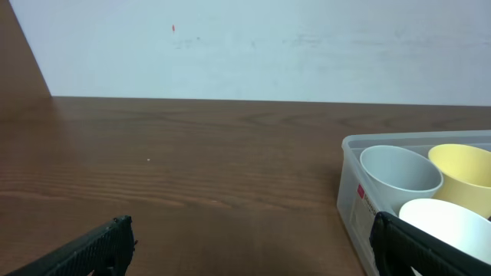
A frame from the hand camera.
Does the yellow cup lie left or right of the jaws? Right, I think.
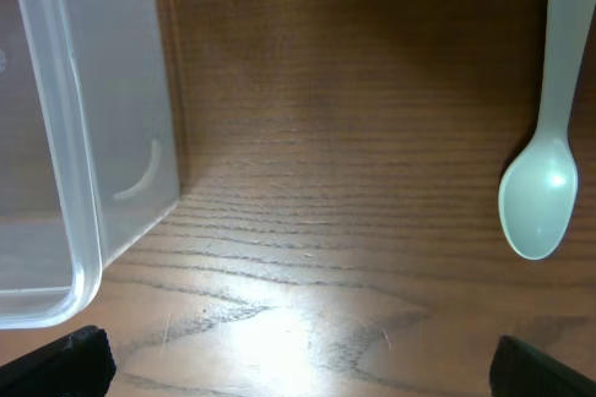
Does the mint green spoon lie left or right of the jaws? Right, I think.
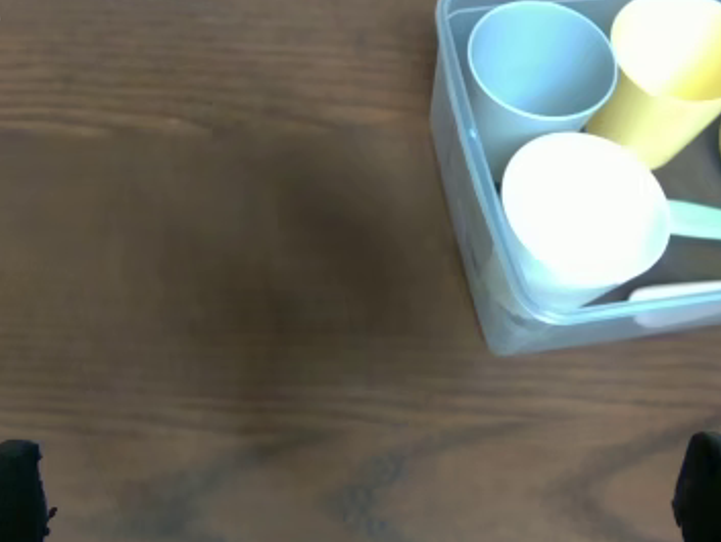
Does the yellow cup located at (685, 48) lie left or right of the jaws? Right, I think.
